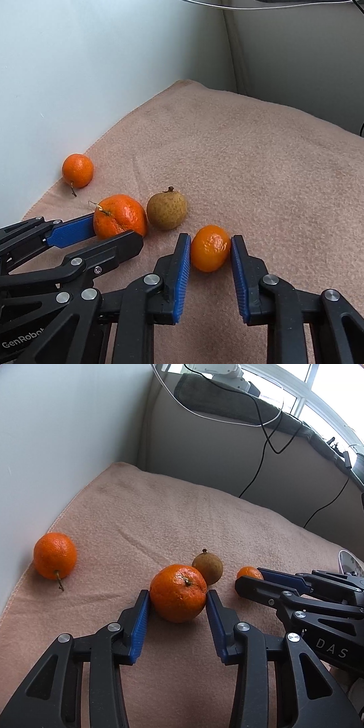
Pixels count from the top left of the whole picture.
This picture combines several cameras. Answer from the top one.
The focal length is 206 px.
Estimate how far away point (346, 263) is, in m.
0.101
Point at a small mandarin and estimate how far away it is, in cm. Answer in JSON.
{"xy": [210, 252], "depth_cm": 11.1}
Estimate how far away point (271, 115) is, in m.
0.193
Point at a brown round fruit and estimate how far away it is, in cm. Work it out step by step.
Location: (166, 210)
Edge pixels: (148, 220), (186, 200)
Span in the image = √((186 − 148)² + (220 − 200)²) = 43 px
True span ≈ 3.0 cm
Depth = focal length × true span ÷ span in the image = 206 × 3.0 ÷ 43 = 14.4 cm
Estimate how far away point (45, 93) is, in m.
0.145
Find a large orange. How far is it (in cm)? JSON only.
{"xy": [119, 215], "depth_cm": 12.8}
